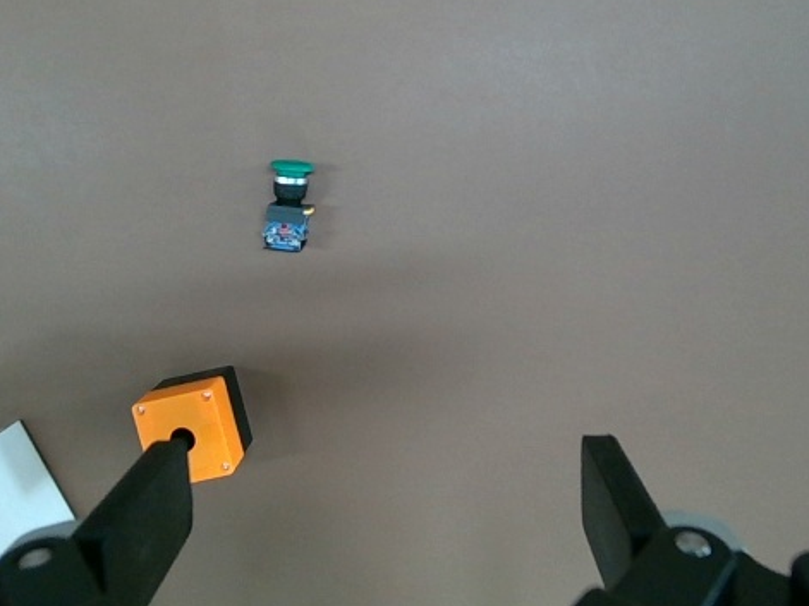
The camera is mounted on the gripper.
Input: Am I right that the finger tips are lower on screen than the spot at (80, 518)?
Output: no
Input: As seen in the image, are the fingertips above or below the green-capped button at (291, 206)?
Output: below
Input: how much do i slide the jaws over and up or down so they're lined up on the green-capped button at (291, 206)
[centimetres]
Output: 10.8 to the left, then 1.0 up
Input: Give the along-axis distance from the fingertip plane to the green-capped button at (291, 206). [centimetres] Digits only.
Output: 43.0
